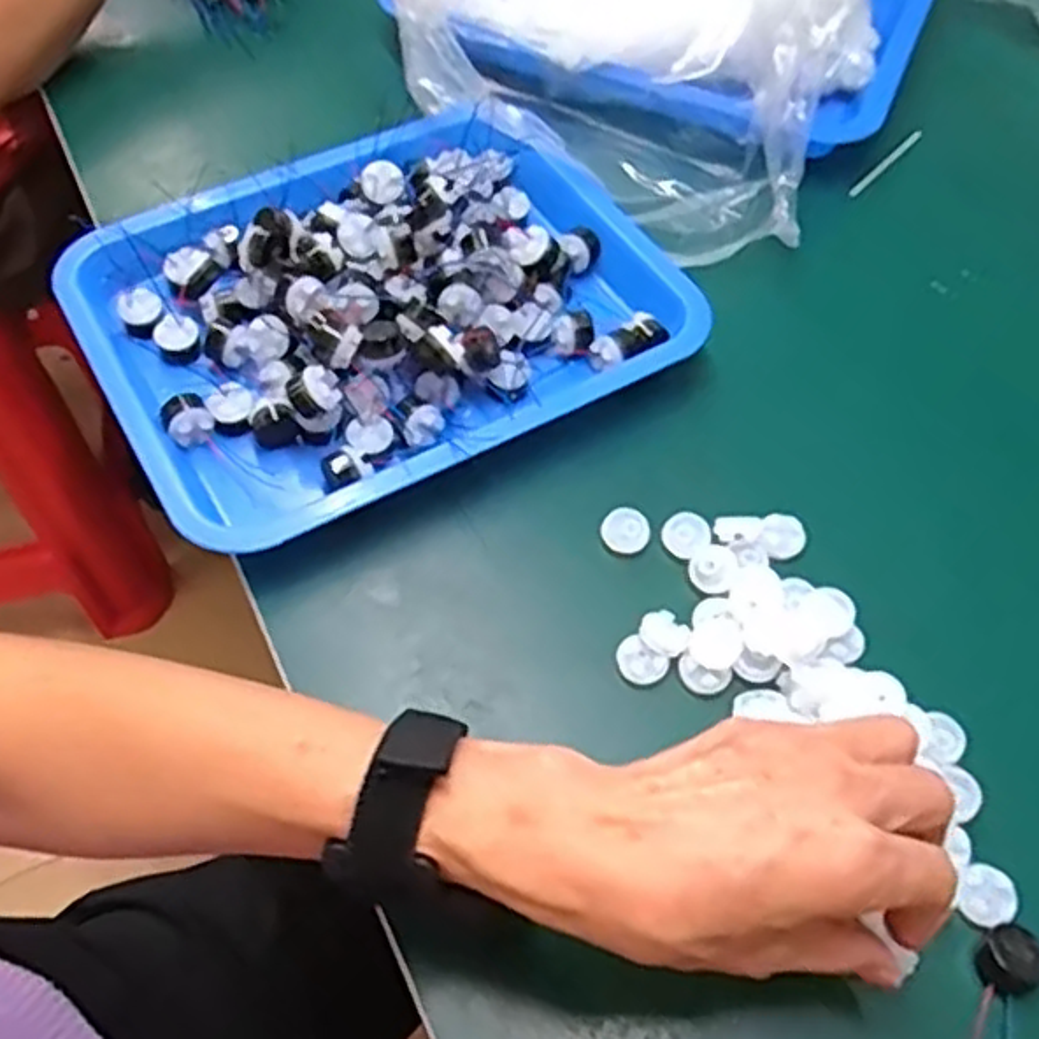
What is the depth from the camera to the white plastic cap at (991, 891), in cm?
36.4
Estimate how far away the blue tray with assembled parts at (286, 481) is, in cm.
49.6
